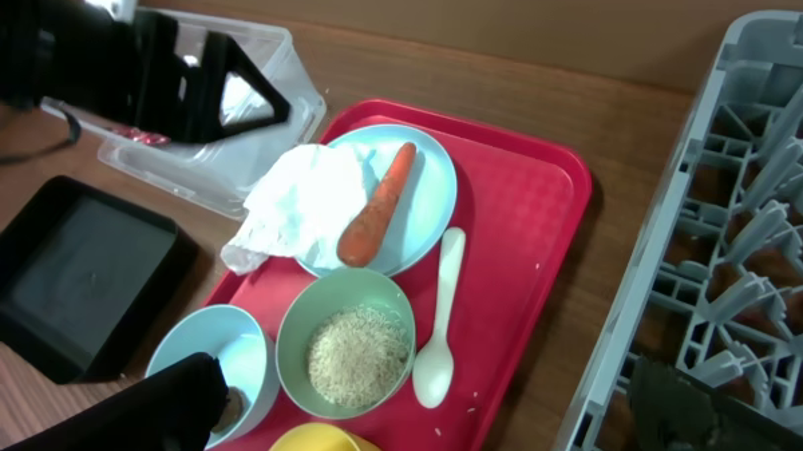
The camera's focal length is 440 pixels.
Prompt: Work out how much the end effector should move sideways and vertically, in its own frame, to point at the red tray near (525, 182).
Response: 0.097 m right / 0.074 m down

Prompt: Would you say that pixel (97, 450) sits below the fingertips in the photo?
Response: yes

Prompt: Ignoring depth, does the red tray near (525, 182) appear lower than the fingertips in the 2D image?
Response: no

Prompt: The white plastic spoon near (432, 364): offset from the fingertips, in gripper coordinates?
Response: 0.006 m right / 0.189 m down / 0.204 m forward

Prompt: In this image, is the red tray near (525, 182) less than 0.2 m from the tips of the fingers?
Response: no

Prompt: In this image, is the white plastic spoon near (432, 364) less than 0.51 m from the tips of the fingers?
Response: yes

